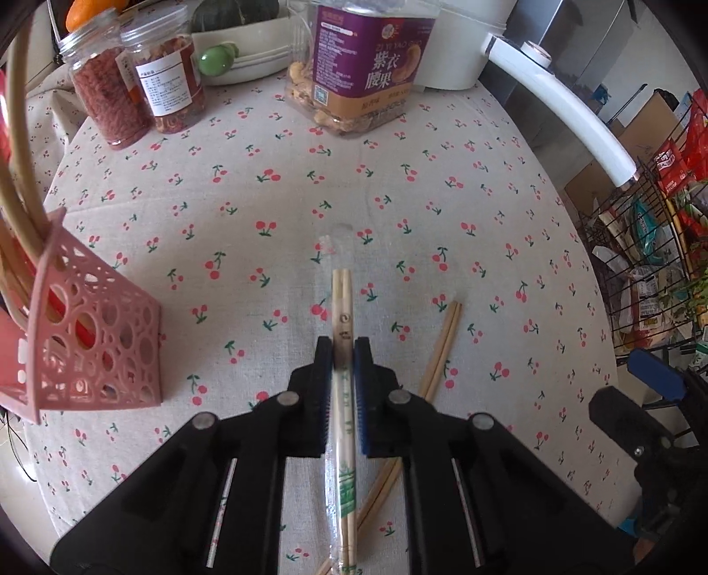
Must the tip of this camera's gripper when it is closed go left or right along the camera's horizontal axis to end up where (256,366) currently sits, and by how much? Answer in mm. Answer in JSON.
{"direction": "left", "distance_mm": 47}

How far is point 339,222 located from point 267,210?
5.0 cm

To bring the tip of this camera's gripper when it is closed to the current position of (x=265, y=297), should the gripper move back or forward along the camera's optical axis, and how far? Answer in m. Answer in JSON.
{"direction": "forward", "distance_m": 0.026}

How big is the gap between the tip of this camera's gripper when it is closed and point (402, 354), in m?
0.044

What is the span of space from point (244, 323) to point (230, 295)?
0.064 ft

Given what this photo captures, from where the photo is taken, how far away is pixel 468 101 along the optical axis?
26.2cm

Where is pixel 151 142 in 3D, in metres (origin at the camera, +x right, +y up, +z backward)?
(-0.181, 0.128, -0.187)

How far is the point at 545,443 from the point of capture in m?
0.134

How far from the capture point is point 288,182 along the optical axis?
0.186 m

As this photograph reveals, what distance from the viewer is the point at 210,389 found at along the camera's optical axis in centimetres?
13.3

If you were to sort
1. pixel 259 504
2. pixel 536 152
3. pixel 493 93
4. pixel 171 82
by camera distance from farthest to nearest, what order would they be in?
pixel 536 152 → pixel 493 93 → pixel 171 82 → pixel 259 504

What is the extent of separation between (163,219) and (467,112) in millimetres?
328

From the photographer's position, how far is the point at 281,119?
8.23 inches

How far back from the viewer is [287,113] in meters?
0.212

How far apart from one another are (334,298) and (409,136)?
175 mm

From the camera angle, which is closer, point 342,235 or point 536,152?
point 342,235

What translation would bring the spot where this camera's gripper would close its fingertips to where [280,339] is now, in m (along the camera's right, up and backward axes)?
(-0.034, 0.000, -0.017)

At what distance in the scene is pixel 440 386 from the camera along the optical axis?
0.484ft

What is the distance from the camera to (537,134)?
612mm

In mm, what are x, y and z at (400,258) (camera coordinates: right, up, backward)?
(38, 12, -176)

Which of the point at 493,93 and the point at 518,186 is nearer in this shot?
the point at 518,186

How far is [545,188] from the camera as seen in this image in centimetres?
22.7

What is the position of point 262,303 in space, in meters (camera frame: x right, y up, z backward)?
(-0.047, -0.015, -0.155)

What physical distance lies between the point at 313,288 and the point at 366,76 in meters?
0.150

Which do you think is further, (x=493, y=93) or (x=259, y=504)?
(x=493, y=93)

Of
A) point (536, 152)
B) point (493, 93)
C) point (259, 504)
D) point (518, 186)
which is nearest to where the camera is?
point (259, 504)

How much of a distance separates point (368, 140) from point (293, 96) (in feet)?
0.266
